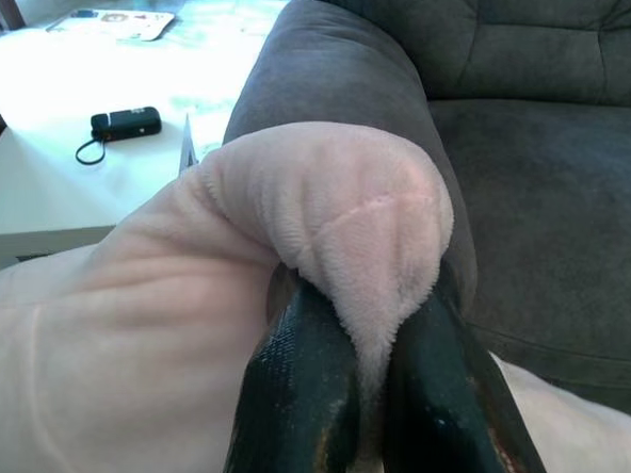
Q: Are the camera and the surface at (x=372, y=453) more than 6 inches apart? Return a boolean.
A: False
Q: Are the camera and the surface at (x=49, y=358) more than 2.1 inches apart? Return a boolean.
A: True
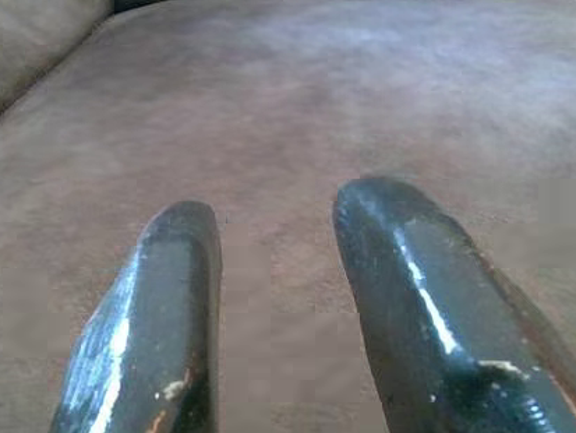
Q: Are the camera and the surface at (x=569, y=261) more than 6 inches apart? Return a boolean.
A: True
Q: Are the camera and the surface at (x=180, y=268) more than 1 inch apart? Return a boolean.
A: True
